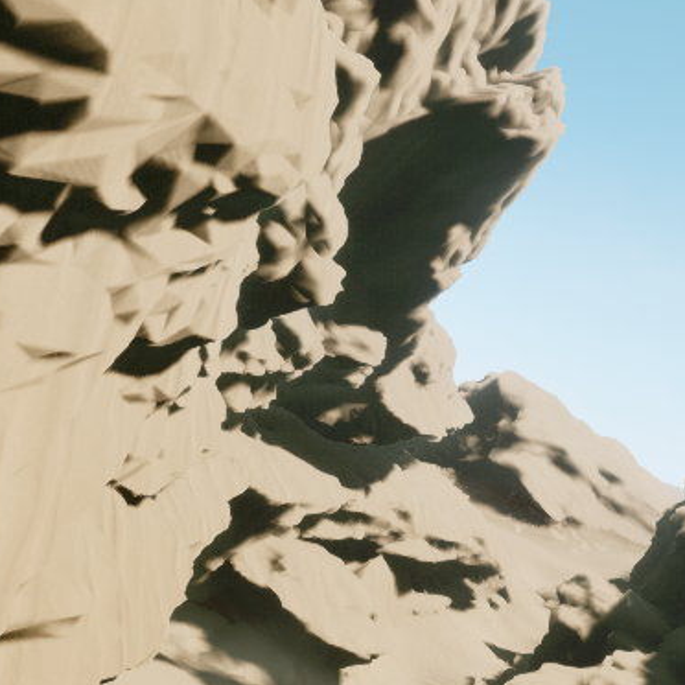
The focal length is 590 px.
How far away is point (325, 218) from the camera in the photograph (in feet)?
74.3

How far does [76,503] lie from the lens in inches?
432

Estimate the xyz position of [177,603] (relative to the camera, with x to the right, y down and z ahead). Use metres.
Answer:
(-4.20, 6.55, 16.56)

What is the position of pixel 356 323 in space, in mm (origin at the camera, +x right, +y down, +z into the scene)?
(1086, -1660, 42644)

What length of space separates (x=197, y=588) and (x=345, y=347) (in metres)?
16.6

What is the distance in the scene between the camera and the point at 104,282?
10747mm

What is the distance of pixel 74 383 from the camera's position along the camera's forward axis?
419 inches

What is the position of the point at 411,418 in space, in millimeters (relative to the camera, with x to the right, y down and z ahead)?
(5741, 5845, 49115)

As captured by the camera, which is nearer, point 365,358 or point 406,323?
point 365,358

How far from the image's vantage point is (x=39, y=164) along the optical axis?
8.60 m

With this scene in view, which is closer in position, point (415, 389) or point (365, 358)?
point (365, 358)

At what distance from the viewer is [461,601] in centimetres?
5484

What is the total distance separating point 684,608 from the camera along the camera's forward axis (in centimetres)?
3948

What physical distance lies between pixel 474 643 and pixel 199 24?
49.6 metres

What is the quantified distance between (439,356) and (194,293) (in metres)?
45.4

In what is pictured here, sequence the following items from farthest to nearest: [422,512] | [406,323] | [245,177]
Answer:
1. [422,512]
2. [406,323]
3. [245,177]

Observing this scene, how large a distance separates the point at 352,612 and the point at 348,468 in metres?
14.3

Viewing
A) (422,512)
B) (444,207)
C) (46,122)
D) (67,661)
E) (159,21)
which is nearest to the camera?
(46,122)

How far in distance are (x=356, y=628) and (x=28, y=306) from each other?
3023cm

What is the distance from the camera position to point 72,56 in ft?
28.1

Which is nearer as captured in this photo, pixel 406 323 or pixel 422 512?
pixel 406 323

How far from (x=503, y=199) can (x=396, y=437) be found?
20655 mm

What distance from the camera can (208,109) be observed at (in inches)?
417
